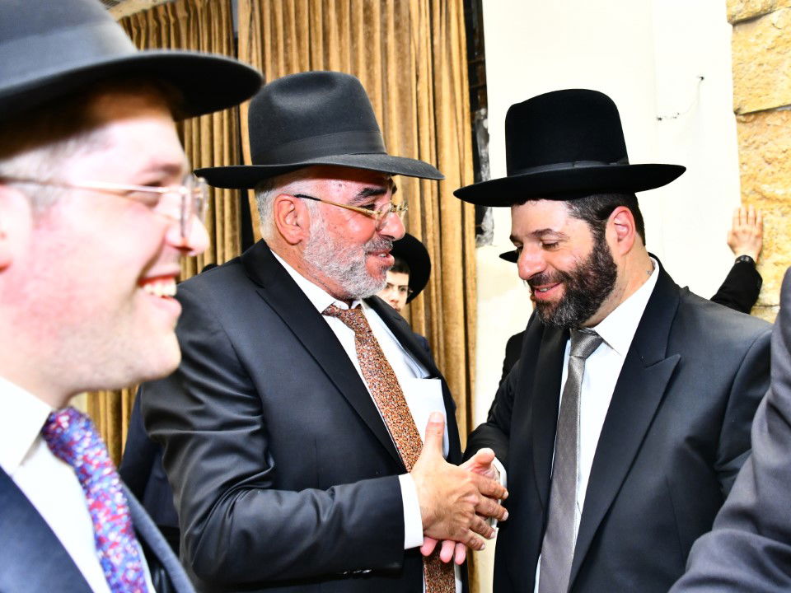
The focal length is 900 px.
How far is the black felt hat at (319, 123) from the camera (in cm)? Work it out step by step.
Opposite edges: (197, 176), (431, 165)
Real size ~ 33.3 cm
Apparent size = sqrt((431 - 197)**2 + (176 - 165)**2) = 234 px
Distance = focal length * real size / apparent size = 900 * 33.3 / 234 = 128.1 cm
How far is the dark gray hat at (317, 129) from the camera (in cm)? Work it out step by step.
Opposite edges: (196, 174), (428, 163)
Real size ~ 33.1 cm
Apparent size = sqrt((428 - 196)**2 + (174 - 163)**2) = 232 px
Distance = focal length * real size / apparent size = 900 * 33.1 / 232 = 128.4 cm
